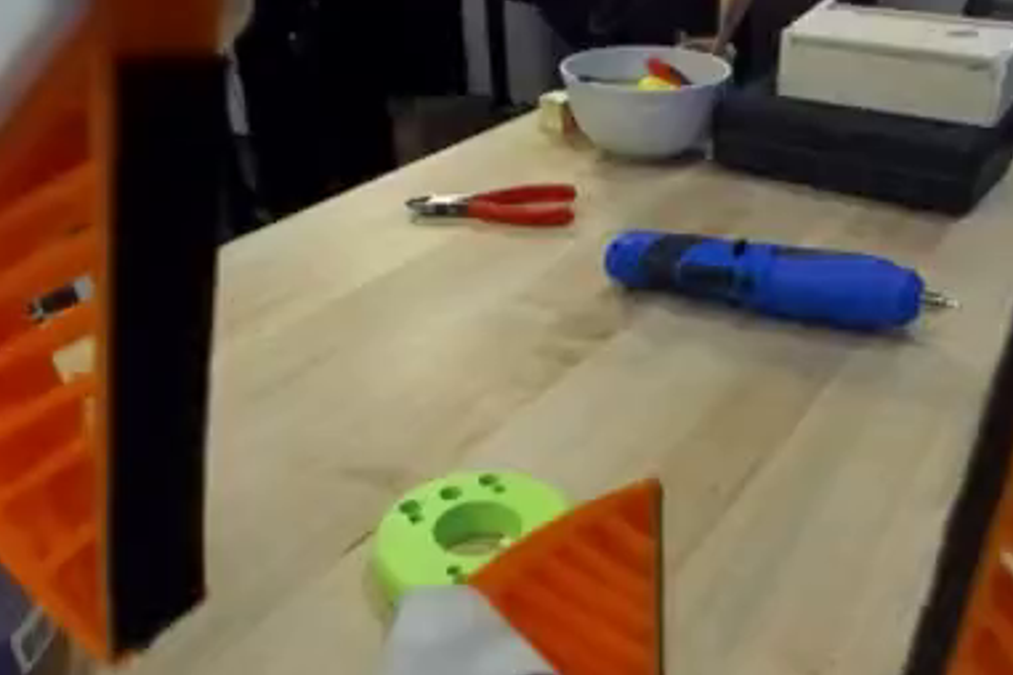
How wide does the blue electric screwdriver at pixel (772,277) measure? In mm, please.
46 mm
Where along the depth axis is the disc at pixel (466,524), counting from the camera? In mm, please.
436 mm
which one is more distant the pale wooden workbench at pixel (873,495) or the white box at pixel (905,57)
the white box
Need to know how long the blue electric screwdriver at pixel (772,277) is before moving on. In mm, please.
211 mm
